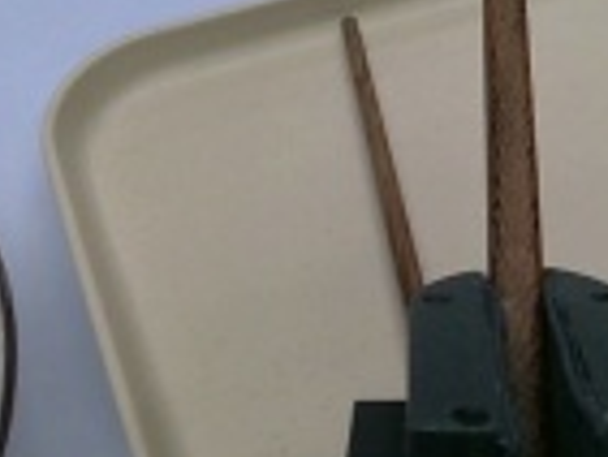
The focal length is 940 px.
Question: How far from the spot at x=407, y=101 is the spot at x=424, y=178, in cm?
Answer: Roughly 2.8 cm.

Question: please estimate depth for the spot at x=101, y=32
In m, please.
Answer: Roughly 0.276 m.

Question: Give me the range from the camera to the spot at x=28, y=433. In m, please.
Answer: Roughly 0.190 m.

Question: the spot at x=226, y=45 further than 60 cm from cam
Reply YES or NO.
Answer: NO.

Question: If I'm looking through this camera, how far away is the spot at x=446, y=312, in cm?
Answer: Roughly 9.6 cm.

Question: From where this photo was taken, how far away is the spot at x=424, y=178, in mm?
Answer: Roughly 225 mm.

